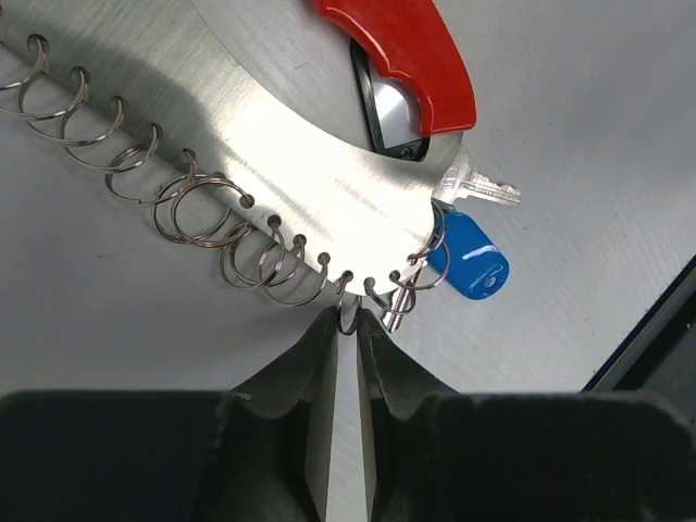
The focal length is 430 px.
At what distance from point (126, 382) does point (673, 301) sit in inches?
10.76

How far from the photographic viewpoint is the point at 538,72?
0.529 feet

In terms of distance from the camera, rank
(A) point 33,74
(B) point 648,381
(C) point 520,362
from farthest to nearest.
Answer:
(B) point 648,381
(C) point 520,362
(A) point 33,74

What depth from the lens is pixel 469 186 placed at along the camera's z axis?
0.161 meters

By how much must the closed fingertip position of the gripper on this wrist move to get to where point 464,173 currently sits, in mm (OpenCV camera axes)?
(44, -52, 9)

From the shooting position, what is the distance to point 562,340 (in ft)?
0.680

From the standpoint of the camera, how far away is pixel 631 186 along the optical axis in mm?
198

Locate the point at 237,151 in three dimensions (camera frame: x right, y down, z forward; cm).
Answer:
(-3.2, -3.3, 12.1)

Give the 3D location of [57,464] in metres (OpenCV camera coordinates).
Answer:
(-0.021, 0.014, 0.031)

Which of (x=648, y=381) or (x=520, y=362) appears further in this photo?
(x=648, y=381)

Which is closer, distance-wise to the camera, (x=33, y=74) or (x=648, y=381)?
(x=33, y=74)

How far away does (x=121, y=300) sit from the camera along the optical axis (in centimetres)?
12.4

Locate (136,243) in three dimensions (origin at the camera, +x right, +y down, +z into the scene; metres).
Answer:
(-0.061, -0.007, 0.122)

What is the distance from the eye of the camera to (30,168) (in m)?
0.108

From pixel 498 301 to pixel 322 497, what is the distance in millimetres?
115

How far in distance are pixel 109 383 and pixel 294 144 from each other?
9.2 cm

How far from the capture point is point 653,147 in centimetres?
19.7

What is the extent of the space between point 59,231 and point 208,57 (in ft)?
0.203

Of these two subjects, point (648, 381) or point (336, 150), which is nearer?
point (336, 150)

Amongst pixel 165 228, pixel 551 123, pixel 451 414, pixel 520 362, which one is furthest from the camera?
pixel 520 362

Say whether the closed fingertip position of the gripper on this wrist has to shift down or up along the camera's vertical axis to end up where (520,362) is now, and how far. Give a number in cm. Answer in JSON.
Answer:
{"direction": "down", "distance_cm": 2.7}

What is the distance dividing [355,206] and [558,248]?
0.347ft

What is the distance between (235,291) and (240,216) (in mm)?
24

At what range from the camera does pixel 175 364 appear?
13.5cm

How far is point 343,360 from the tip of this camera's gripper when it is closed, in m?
0.020

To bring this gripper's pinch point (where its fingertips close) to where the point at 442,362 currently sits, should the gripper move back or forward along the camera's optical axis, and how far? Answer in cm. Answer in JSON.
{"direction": "forward", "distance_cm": 3.0}

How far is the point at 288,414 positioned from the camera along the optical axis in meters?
0.052
